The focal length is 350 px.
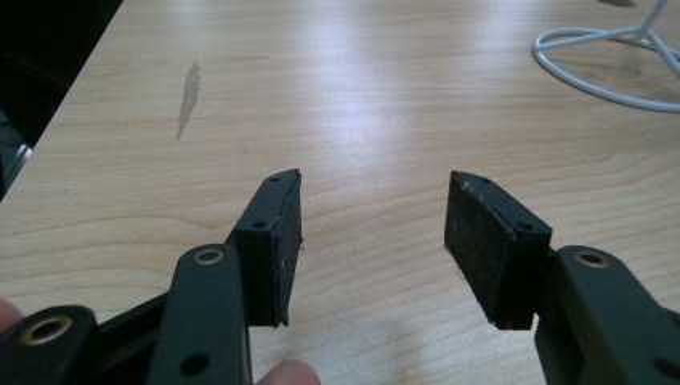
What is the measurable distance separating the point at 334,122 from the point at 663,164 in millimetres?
189

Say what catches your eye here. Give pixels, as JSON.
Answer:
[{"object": "base ring", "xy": [599, 92]}]

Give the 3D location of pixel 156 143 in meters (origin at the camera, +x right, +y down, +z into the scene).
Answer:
(-0.099, -0.026, 0.186)

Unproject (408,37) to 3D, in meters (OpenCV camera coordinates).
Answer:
(0.059, -0.135, 0.301)

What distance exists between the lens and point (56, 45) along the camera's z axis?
98.4cm

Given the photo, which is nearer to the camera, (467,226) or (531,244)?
(531,244)

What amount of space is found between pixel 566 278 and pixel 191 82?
236 mm

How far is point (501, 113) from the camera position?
8.85 inches

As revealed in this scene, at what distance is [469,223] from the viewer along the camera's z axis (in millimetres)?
91

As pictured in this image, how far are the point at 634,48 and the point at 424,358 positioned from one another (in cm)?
35.8

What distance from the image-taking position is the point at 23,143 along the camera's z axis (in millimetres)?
1049

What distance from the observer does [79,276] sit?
130 mm

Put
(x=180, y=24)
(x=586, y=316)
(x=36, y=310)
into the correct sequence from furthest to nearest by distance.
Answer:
(x=180, y=24) → (x=36, y=310) → (x=586, y=316)

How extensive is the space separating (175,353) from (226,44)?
27.4cm

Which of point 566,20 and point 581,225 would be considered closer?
point 581,225

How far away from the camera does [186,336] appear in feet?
0.17

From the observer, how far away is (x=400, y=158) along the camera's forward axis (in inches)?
7.40

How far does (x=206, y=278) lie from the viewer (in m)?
0.07
